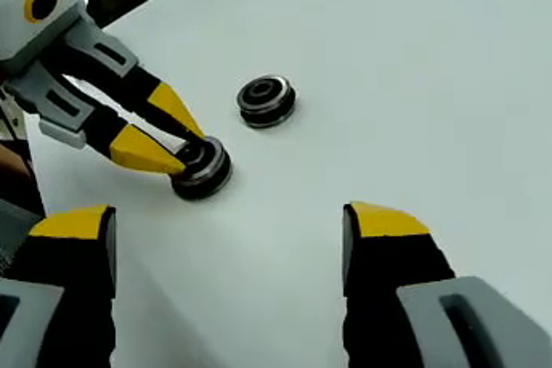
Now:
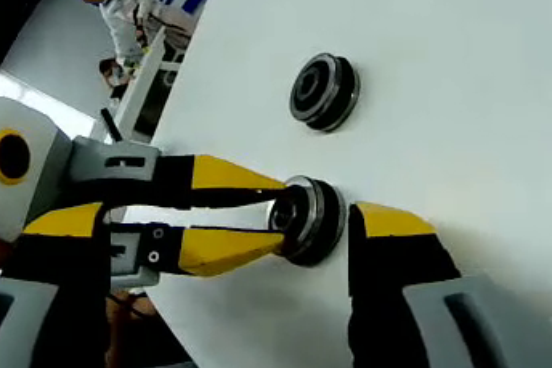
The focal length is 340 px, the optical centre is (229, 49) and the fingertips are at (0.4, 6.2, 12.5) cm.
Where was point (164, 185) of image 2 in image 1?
[127, 86]
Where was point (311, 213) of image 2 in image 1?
[210, 165]
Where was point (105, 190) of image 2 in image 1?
[82, 62]
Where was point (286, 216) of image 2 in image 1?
[192, 155]
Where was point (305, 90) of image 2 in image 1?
[256, 91]
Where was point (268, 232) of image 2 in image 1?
[177, 158]
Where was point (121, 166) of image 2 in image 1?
[105, 54]
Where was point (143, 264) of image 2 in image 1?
[84, 129]
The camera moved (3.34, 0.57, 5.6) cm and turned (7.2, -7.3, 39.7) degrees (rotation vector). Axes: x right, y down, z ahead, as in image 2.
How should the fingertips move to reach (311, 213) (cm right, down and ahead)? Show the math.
Same point in image 1: (210, 165)
Lens distortion: too large to triangulate
Depth by eye ≈ 13.4 cm
Right of the camera ≈ 3.6 cm
Down from the camera ≈ 7.2 cm
From the fingertips = (right, down, depth) - fingertips = (3.6, 7.2, 13.4) - (0.4, 6.2, 12.5) = (3.2, 1.0, 0.9) cm
Between the fingers? maybe
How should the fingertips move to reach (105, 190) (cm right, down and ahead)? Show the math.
Same point in image 1: (82, 62)
Lens distortion: too large to triangulate
Depth by eye ≈ 16.9 cm
Right of the camera ≈ -6.9 cm
Down from the camera ≈ 7.8 cm
From the fingertips = (right, down, depth) - fingertips = (-6.9, 7.8, 16.9) - (0.4, 6.2, 12.5) = (-7.3, 1.6, 4.4) cm
Between the fingers? no
